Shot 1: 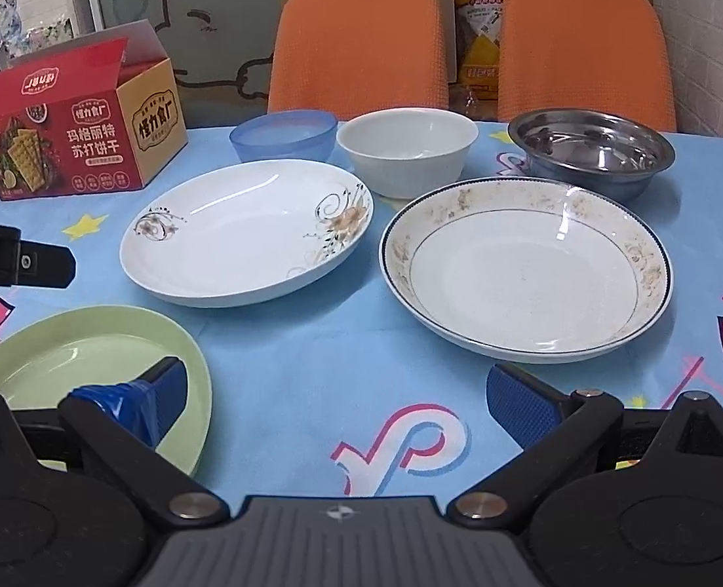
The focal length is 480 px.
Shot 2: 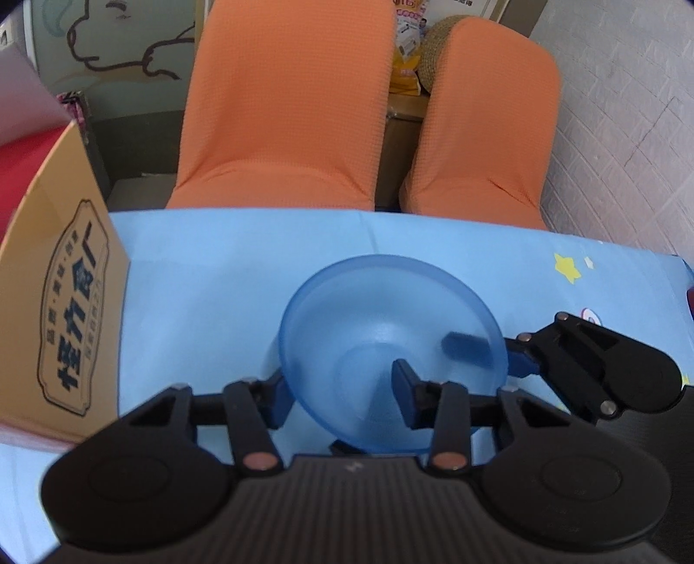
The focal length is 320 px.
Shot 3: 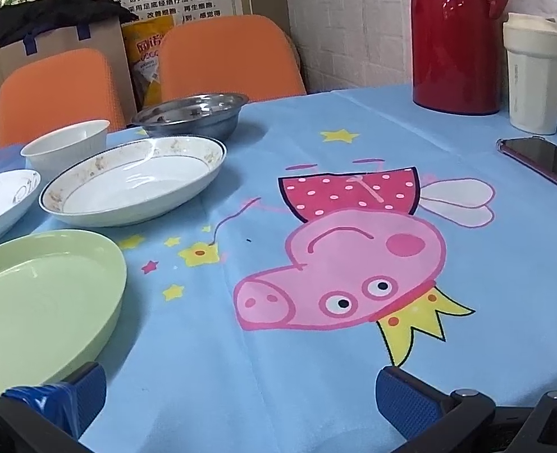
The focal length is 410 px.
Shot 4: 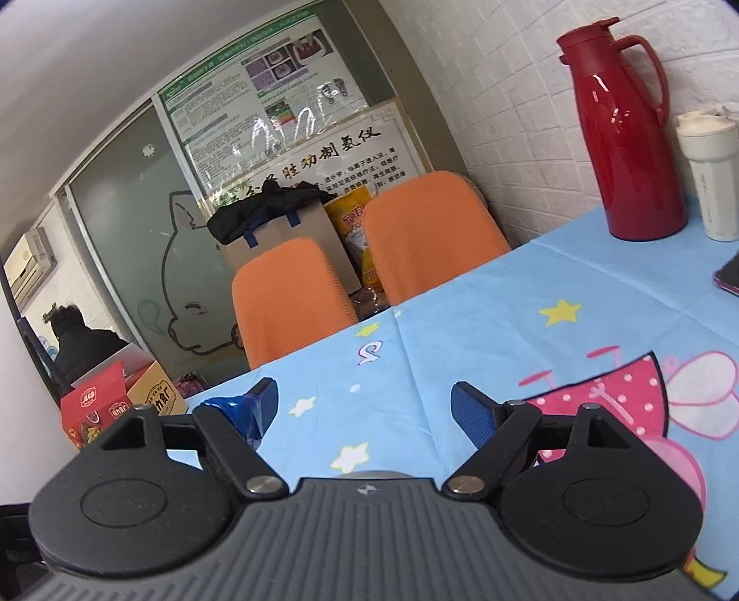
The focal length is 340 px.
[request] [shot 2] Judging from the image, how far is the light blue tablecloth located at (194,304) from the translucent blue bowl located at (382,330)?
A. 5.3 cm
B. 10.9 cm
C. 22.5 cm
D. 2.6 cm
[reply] B.
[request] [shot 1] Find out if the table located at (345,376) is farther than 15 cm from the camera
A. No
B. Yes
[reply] B.
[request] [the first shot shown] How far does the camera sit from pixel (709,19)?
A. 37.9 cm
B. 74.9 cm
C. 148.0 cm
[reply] B.
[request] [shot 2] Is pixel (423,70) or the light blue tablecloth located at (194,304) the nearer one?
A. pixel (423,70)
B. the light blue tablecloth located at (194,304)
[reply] B.
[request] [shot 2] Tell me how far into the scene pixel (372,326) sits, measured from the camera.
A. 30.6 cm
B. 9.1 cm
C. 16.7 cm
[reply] C.
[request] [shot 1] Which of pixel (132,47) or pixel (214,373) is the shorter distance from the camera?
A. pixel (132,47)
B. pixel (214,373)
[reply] B.
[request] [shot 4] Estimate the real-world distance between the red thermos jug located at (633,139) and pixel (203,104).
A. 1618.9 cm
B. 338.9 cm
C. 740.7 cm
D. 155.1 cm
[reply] D.
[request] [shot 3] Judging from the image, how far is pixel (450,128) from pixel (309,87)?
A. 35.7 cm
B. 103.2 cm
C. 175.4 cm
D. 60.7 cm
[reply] B.
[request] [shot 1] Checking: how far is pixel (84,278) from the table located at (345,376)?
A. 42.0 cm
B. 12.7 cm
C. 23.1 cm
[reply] C.
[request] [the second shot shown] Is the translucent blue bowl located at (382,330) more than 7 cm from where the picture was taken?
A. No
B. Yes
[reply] B.
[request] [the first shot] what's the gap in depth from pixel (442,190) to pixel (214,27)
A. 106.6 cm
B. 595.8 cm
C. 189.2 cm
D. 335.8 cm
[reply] A.
